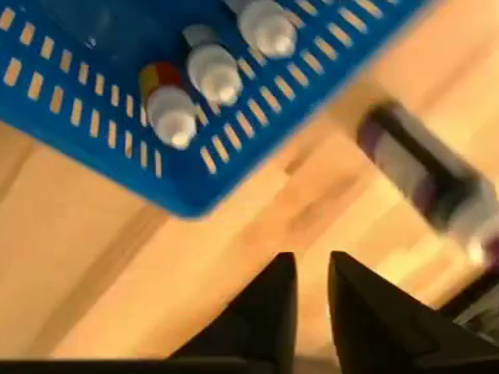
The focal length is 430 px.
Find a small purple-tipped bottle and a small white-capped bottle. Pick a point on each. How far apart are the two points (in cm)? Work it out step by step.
Small purple-tipped bottle: pixel (443, 186), depth ≈ 19.3 cm
Small white-capped bottle: pixel (267, 29), depth ≈ 14.5 cm
Offset across the image ≈ 9.4 cm
Depth offset = 19.3 - 14.5 = 4.8 cm
Distance = √(offset across the image² + depth offset²) = √(9.4² + 4.8²) = 10.6 cm
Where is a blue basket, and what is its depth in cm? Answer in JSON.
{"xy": [37, 42], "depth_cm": 14.7}
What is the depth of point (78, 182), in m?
0.202
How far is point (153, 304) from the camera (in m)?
0.275
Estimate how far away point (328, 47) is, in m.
0.156
